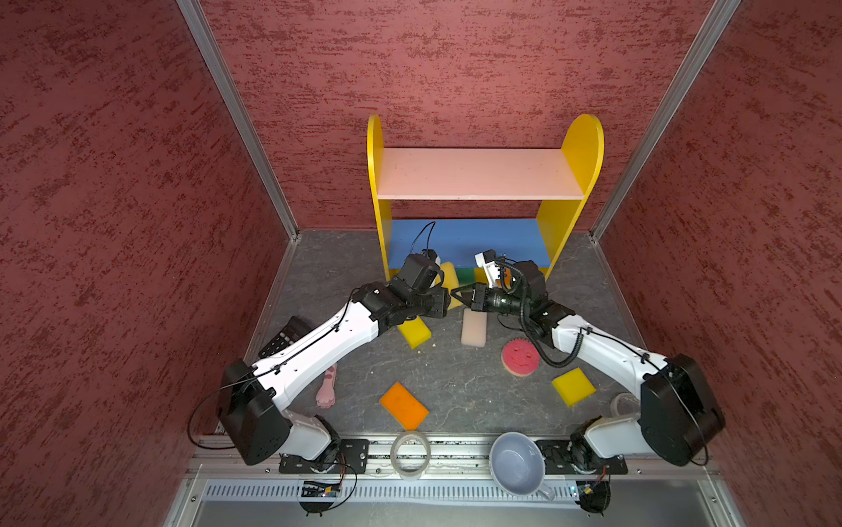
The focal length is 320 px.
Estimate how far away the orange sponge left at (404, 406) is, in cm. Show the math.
Opposite edges: (387, 390), (421, 423)
Actual span: about 11.9 cm
Span in the image = sqrt((421 - 387)^2 + (423 - 390)^2) = 47 px
Depth = focal length * actual span / span in the image = 320 * 11.9 / 47 = 81.0 cm
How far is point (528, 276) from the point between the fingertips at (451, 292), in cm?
22.1
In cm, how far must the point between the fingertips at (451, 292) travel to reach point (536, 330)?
23.7
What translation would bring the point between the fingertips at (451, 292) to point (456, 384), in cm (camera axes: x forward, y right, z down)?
7.5, 2.0, 26.0
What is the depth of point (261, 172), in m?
1.04
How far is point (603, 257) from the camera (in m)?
1.24
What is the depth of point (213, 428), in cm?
82.8
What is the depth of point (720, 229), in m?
0.74
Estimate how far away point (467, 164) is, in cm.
83.0
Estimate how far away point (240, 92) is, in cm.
87.9
